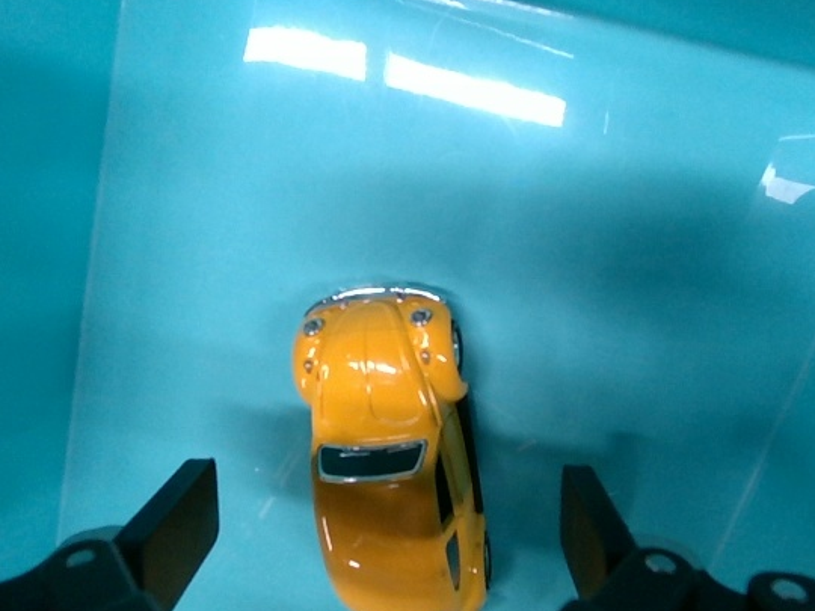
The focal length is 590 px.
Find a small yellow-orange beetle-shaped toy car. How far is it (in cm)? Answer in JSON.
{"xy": [391, 459], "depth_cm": 15.4}
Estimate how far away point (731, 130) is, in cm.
15.7
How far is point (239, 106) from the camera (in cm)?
17.8
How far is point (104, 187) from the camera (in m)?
0.189
